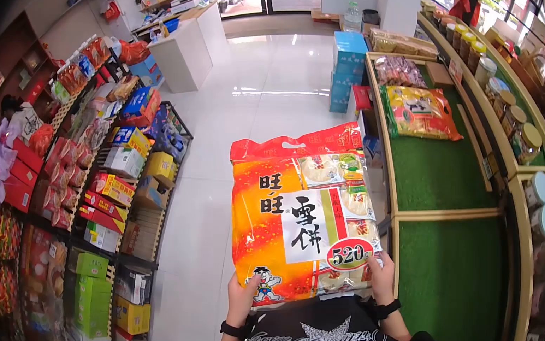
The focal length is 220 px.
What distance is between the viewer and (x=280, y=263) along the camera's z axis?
1.278 ft

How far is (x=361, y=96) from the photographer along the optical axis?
55.81 inches

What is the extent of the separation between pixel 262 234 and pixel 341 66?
149.1cm

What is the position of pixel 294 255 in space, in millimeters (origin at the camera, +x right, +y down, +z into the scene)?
(41, 162, 392)

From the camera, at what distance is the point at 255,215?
0.439 meters

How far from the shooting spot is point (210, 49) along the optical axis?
233.3 centimetres

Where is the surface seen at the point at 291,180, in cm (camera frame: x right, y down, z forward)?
(4.2, 2.2, 47.8)

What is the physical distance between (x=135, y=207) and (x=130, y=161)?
27.18 inches

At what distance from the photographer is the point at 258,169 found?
50.2cm

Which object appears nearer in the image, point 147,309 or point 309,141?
point 309,141

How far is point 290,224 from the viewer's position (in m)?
0.423

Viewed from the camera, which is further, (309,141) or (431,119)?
(431,119)

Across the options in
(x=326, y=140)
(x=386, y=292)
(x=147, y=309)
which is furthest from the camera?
(x=147, y=309)

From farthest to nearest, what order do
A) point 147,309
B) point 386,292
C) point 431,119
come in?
1. point 147,309
2. point 431,119
3. point 386,292

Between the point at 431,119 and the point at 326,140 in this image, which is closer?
the point at 326,140

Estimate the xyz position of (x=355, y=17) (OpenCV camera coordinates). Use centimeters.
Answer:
(98.8, -193.6, 206.9)

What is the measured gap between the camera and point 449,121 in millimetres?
873

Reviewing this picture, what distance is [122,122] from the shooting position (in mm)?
1272

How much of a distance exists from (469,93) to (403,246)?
0.696m

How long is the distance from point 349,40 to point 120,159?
1.904 meters

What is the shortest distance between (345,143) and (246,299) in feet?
1.442

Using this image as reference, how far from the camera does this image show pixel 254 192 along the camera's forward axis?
0.468 metres

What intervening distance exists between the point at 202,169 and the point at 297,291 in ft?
4.984
